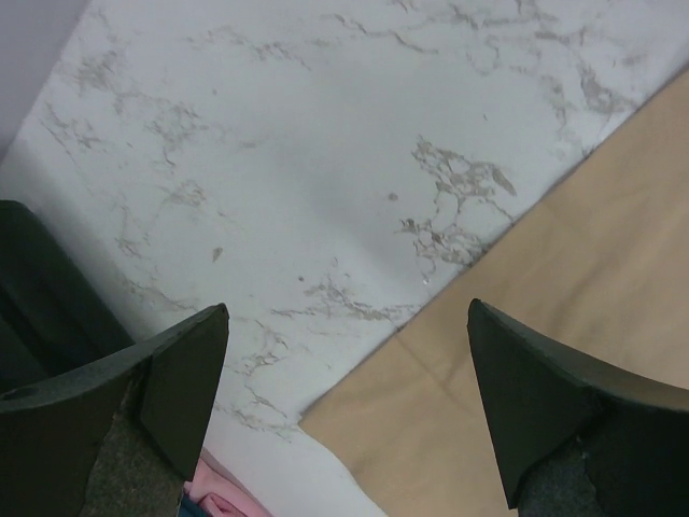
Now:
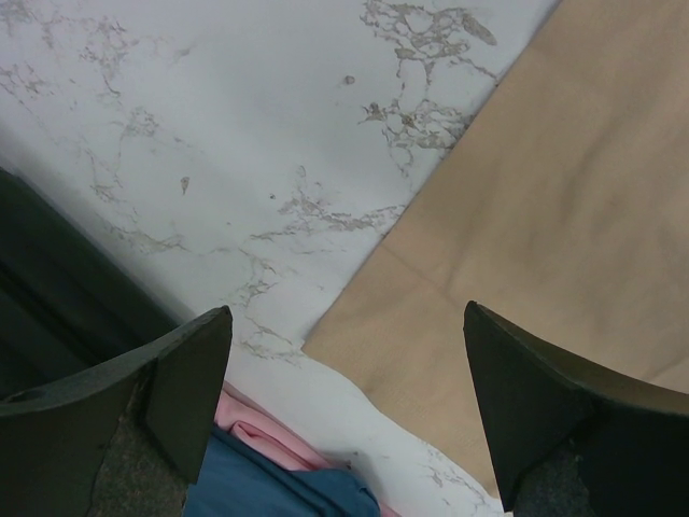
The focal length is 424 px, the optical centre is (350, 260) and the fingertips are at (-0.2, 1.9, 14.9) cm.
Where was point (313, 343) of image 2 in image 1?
[310, 419]
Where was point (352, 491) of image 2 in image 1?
out of view
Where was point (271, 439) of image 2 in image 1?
[241, 515]
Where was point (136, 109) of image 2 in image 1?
[187, 181]
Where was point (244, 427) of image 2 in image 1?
[217, 500]
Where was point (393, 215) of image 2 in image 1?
[409, 313]
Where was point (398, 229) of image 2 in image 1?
[412, 325]
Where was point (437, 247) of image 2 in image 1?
[444, 346]
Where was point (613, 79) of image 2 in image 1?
[599, 237]
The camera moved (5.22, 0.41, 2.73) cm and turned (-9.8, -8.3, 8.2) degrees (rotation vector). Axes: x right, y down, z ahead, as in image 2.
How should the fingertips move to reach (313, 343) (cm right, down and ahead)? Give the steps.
Match in image 1: (310, 419)
Lens distortion: small
Corrected for the turn = (310, 419) rotated by (9.8, 8.3, -8.2) degrees = (389, 340)
Parallax in x = 389 - 313 = 76 px
Pixels from centre = 389 - 350 = 39 px
Depth = (focal length * move right - pixels from centre * move ahead) / parallax = (424 * 5.22 - 39 * 2.73) / 76 = (2213.28 - 106.47) / 76 = 2106.81 / 76 = 27.7 cm
Right of the camera = (x - centre x) * depth / focal length = (313 - 350) * 27.7 / 424 = -2.4 cm
Down from the camera = (y - centre y) * depth / focal length = (343 - 260) * 27.7 / 424 = 5.4 cm
From the fingertips = (right, down, depth) - fingertips = (-2.4, 5.4, 27.7) - (-0.2, 1.9, 14.9) = (-2.2, 3.5, 12.8) cm
If I closed now, would that point be between the fingertips? no
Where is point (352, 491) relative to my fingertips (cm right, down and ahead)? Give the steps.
Match in image 1: out of view, so can't triangulate
Estimated depth ~ 30.1 cm
Right of the camera ~ 0.1 cm
Down from the camera ~ 16.6 cm
From the fingertips = (right, down, depth) - fingertips = (0.1, 16.6, 30.1) - (-0.2, 1.9, 14.9) = (0.3, 14.7, 15.2) cm
If I closed now, would that point be between the fingertips? no
